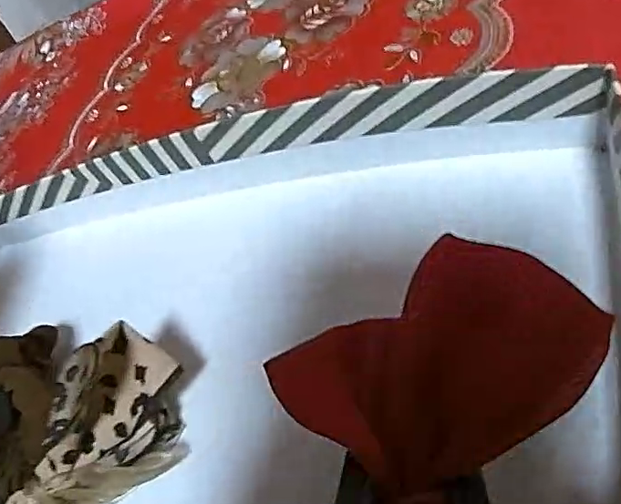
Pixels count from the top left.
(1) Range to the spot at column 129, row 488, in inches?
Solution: 6.8 in
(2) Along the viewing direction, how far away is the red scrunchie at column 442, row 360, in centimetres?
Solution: 11.4 cm
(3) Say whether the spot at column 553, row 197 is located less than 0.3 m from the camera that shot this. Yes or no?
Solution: yes
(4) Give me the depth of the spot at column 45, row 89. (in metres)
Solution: 0.429 m
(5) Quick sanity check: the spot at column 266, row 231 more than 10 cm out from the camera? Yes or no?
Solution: yes
